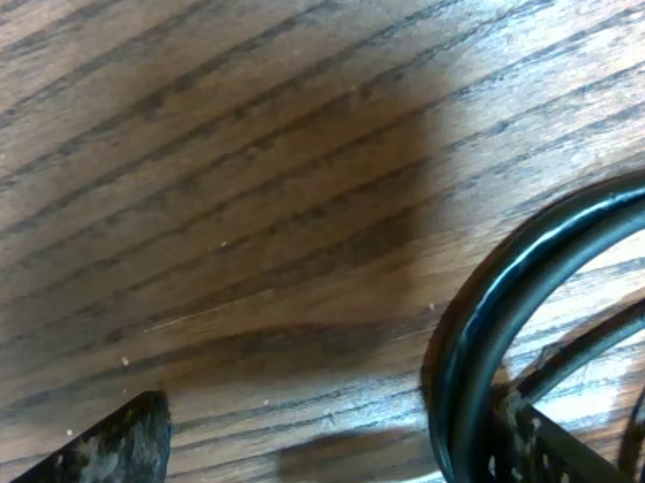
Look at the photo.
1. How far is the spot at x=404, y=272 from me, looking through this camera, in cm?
About 8.8 cm.
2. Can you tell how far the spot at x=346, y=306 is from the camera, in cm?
Around 9.0 cm.
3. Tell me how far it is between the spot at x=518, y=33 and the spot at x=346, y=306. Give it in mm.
Straight line: 51 mm.
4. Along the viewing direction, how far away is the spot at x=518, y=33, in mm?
The camera is 76 mm from the spot at x=518, y=33.
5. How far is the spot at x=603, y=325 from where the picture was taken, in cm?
About 9.1 cm from the camera.
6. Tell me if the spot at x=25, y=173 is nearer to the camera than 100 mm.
yes
